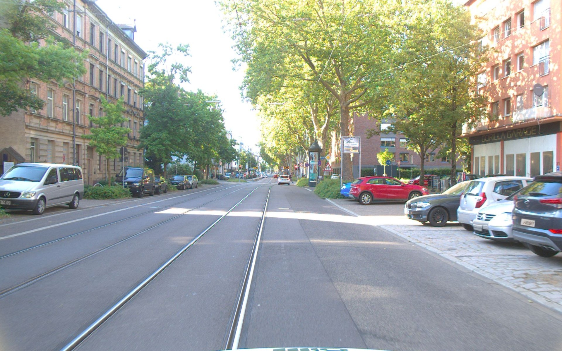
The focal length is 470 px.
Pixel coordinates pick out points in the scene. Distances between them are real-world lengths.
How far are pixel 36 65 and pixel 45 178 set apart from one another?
16.9 feet

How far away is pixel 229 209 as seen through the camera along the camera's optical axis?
2008cm

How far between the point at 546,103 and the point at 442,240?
933 inches

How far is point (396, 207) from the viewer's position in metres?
23.0

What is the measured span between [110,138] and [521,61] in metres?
28.9

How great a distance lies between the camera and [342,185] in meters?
32.0

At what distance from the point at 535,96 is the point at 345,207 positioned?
49.4ft

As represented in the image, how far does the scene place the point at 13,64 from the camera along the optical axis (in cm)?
1685

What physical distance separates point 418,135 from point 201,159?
2827cm

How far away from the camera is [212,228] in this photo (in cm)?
1336

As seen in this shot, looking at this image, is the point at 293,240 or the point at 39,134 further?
the point at 39,134

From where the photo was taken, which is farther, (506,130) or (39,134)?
(506,130)

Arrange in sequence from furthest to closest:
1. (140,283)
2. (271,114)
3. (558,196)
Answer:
1. (271,114)
2. (558,196)
3. (140,283)

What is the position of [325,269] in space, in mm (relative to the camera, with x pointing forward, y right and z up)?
(7626, 647, -1495)

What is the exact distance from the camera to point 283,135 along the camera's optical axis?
78.2m

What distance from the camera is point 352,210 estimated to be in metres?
22.3

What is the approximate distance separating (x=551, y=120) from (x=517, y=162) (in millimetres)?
5509

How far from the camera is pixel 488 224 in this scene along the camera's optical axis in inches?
419

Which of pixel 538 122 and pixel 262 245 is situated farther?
pixel 538 122

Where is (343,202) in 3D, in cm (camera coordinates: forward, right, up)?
(2732, 335, -166)

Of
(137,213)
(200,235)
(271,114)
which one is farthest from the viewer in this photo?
(271,114)

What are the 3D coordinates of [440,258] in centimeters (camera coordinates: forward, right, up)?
(935, 308, -161)

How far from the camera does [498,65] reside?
120ft
